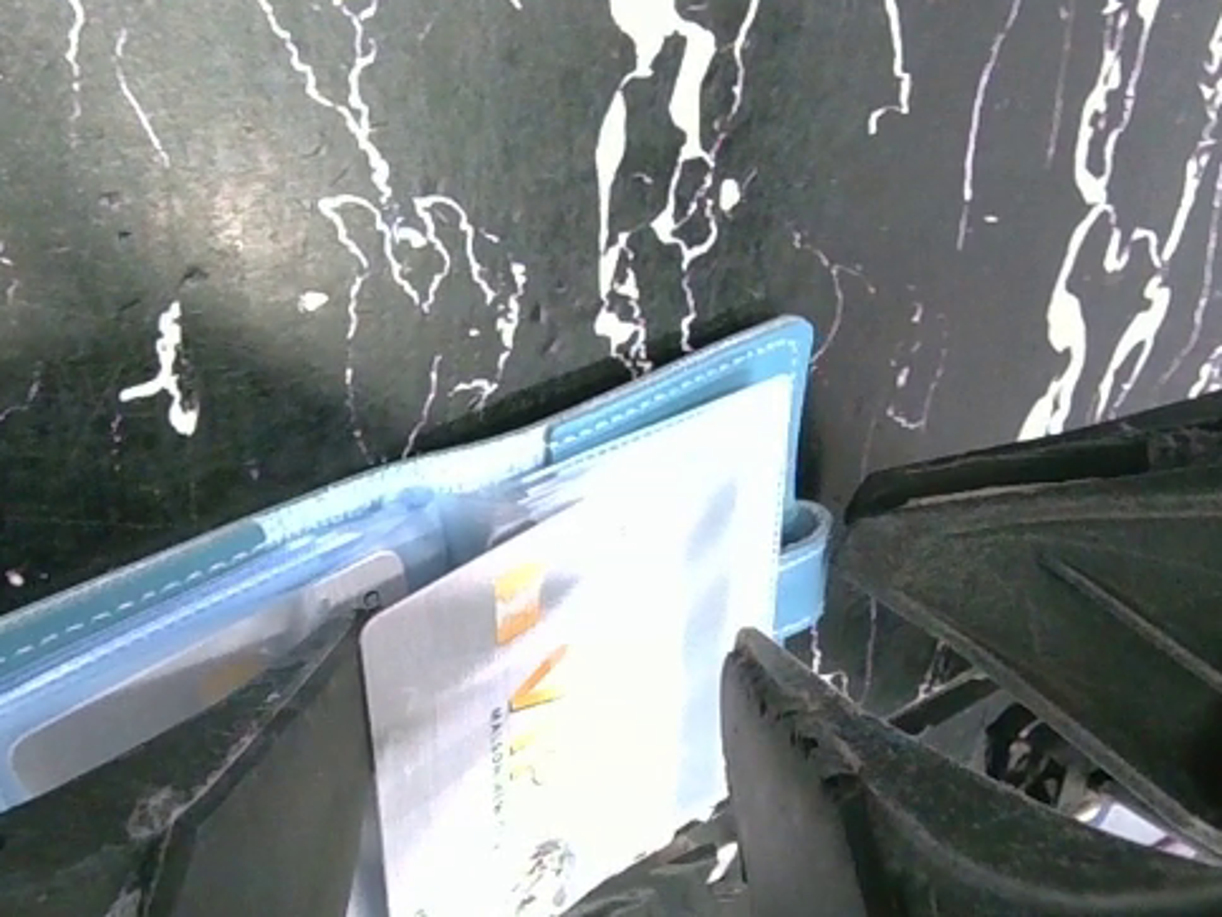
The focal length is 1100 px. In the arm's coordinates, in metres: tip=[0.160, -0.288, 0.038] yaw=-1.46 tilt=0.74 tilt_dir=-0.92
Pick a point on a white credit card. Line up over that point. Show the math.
White credit card: pixel (541, 665)
Spot straight below the gripper: (498, 612)
Offset right in the image ≈ 0.008 m
Offset up in the image ≈ -0.013 m
Image right, in the arm's axes = (cos(yaw), sin(yaw)) = (cos(-1.46), sin(-1.46)) = (0.111, -0.994)
Image up, in the arm's axes = (-sin(yaw), cos(yaw)) = (0.994, 0.111)
Move = offset right × image right + offset up × image up = 0.008 × (0.111, -0.994) + (-0.013) × (0.994, 0.111) = (-0.012, -0.009) m
Target = tip + move = (0.160, -0.288) + (-0.012, -0.009) = (0.148, -0.297) m
Distance to move = √((-0.012)² + (-0.009)²) = 0.015 m
Already lined up (within 0.02 m)? 0.015 < 0.02, so yes
